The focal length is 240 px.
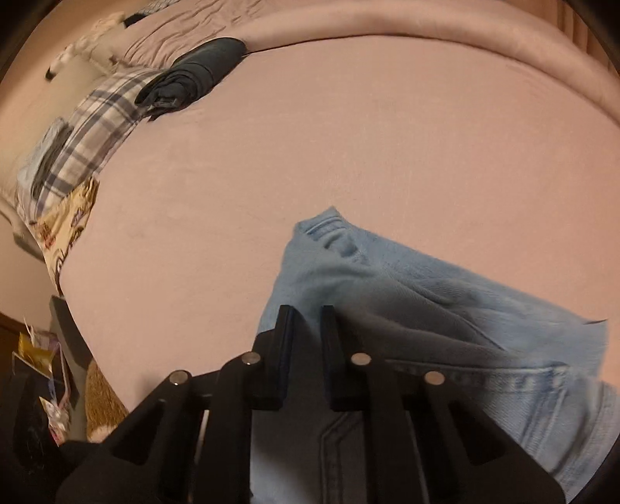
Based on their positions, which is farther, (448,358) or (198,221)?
(198,221)

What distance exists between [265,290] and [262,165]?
111 millimetres

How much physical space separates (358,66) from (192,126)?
24.3cm

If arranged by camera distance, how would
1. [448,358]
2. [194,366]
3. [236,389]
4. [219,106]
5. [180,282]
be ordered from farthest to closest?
[219,106] → [180,282] → [194,366] → [448,358] → [236,389]

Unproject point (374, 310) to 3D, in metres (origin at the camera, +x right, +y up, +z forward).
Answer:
(0.029, -0.026, 0.102)

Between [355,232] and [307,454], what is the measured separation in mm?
118

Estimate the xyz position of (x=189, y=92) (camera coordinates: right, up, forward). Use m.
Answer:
(-0.226, 0.302, 0.333)

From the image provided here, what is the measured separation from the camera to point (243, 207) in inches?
6.90

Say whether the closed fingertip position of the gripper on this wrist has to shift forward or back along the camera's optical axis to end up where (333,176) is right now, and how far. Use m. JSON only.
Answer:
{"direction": "forward", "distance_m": 0.040}

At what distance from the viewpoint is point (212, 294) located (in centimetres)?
15.0

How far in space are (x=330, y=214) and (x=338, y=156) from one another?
0.060 meters

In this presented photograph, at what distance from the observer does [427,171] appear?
0.497 feet

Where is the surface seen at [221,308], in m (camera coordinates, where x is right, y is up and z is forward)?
(-0.057, -0.035, 0.144)

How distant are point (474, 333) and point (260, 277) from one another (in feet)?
0.406

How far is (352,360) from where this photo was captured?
0.071m

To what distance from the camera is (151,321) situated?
15.4 cm

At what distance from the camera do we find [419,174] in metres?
0.152

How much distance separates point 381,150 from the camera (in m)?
0.171

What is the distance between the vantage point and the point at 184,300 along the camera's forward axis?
0.154 metres

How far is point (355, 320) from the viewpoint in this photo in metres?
0.101

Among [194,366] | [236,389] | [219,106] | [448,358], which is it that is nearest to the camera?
[236,389]

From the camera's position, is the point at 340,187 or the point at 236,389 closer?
the point at 236,389

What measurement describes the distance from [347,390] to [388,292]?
0.054 m

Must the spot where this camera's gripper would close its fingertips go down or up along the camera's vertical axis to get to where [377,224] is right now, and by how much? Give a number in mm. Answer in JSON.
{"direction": "up", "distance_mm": 54}

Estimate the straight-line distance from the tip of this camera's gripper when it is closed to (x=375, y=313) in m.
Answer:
0.041

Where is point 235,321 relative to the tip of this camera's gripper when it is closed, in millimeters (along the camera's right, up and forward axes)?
(-46, -5, 8)

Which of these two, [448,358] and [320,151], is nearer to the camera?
[448,358]
